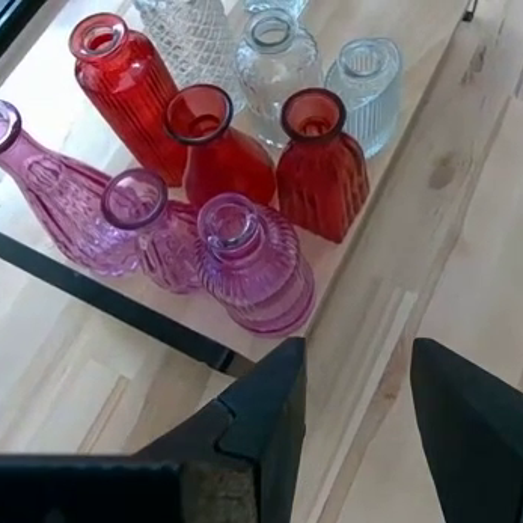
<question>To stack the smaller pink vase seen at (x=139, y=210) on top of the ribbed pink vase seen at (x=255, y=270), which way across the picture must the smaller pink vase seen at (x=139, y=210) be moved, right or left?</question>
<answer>right</answer>
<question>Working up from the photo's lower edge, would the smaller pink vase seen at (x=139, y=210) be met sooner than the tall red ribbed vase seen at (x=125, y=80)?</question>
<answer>yes</answer>
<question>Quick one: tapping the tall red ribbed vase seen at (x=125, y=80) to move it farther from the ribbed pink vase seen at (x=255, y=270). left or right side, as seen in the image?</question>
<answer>right</answer>
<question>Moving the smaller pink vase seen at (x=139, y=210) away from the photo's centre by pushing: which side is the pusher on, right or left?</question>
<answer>right</answer>
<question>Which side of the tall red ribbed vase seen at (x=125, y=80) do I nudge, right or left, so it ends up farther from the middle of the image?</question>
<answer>right</answer>
